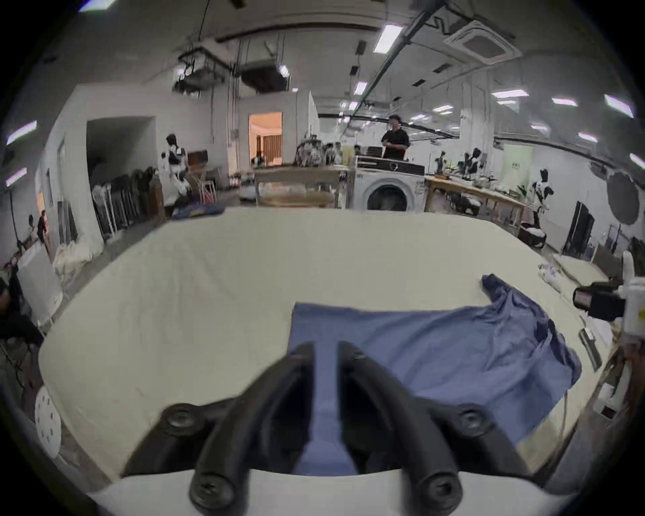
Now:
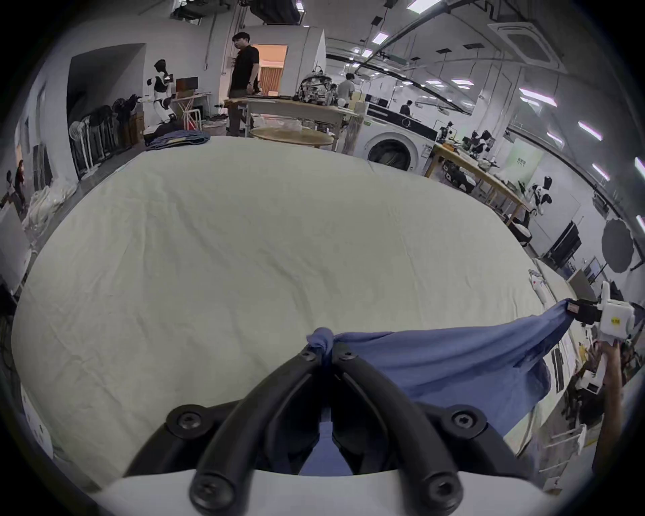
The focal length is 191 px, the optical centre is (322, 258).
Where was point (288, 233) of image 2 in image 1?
[291, 278]
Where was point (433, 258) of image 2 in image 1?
[423, 280]
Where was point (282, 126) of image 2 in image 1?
[288, 192]
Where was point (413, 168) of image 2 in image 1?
[410, 206]
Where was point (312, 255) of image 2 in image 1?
[310, 292]
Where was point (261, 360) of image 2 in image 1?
[267, 366]
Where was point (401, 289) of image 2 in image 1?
[390, 309]
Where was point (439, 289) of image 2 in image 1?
[430, 304]
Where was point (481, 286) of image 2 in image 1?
[480, 293]
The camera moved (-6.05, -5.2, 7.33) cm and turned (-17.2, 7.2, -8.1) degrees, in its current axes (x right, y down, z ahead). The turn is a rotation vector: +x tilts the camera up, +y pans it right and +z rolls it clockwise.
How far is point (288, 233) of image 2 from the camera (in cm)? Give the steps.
Match in image 1: (291, 278)
Lens distortion: small
With the camera's turn undone = (291, 278) rotated by (17.2, -7.2, 8.1) degrees = (266, 213)
Shift in x = 266 - 288 = -22 px
Pixels from centre = 266 - 322 = -56 px
Depth = (focal length * move right - pixels from centre * move ahead) / shift = (191 * (-6.05) - (-56) * 7.33) / (-22) = (-1155.55 - (-410.48)) / (-22) = -745.07 / (-22) = 33.9 cm
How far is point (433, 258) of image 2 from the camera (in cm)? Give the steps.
Match in image 1: (423, 280)
Lens distortion: too large to triangulate
Estimated depth: about 40.3 cm
